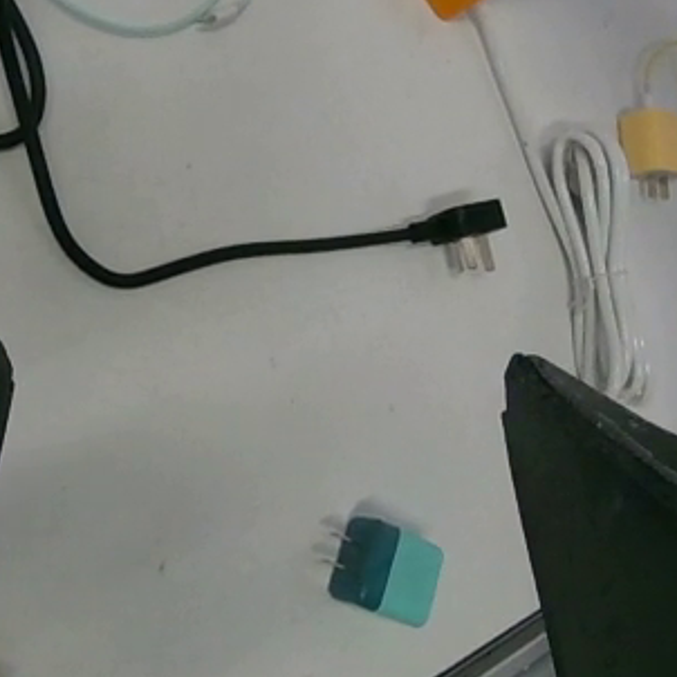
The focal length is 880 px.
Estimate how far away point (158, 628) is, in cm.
37.9
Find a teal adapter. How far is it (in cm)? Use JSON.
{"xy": [386, 568], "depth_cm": 41.5}
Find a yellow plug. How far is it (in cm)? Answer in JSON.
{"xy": [648, 131], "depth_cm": 58.2}
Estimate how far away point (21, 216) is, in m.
0.378
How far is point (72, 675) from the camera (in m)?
0.357
